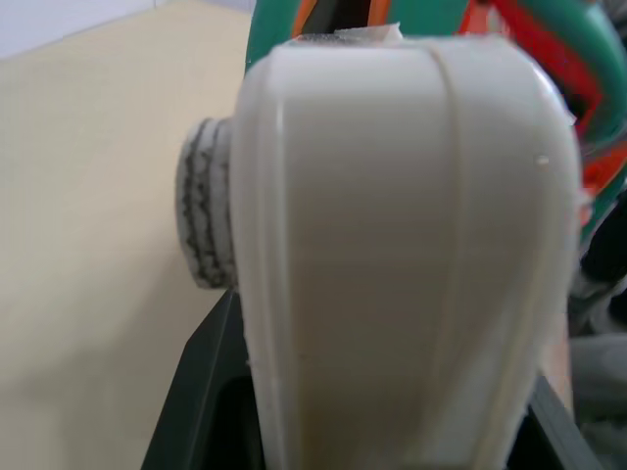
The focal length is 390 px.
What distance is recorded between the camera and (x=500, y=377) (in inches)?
2.52

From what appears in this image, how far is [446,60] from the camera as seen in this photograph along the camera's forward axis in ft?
0.20

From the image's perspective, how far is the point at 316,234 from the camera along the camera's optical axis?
0.195 ft

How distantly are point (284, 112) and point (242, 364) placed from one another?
1.63 inches

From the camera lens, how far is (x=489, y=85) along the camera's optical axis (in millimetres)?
59

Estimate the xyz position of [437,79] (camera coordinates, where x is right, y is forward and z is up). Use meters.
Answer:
(0.019, 0.060, 0.025)

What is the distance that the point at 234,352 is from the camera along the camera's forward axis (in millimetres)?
66

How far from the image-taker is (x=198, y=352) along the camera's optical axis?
6.7 cm

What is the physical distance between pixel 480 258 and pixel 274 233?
0.105 ft

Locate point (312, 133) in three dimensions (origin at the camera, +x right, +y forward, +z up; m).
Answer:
(0.000, 0.058, 0.015)

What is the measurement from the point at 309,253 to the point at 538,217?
36 millimetres

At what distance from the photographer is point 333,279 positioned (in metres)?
0.06

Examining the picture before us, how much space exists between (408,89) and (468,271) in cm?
3.0

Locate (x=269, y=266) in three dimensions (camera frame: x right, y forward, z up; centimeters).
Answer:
(-0.7, 6.0, -0.5)

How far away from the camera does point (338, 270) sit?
60 mm

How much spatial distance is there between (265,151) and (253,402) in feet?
0.13

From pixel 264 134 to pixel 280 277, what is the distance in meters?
0.02

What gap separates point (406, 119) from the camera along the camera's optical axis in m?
0.06
